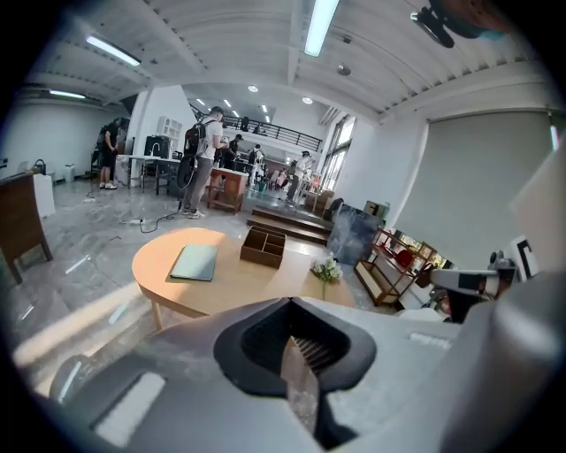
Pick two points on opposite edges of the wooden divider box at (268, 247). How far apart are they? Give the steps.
Actual size ≈ 19.8 cm
Edge pixels: (244, 241), (283, 252)
Size in the image = √((283 - 244)² + (252 - 241)²) = 41 px
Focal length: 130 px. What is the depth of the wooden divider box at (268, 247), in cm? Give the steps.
Distance from the camera = focal length × actual size / size in the image = 130 × 19.8 / 41 = 62.8 cm
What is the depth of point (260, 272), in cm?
55.4
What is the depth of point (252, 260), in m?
0.593
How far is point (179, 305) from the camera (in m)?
0.298
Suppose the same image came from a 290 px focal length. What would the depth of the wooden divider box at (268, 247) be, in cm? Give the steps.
Distance from the camera = focal length × actual size / size in the image = 290 × 19.8 / 41 = 140.0 cm
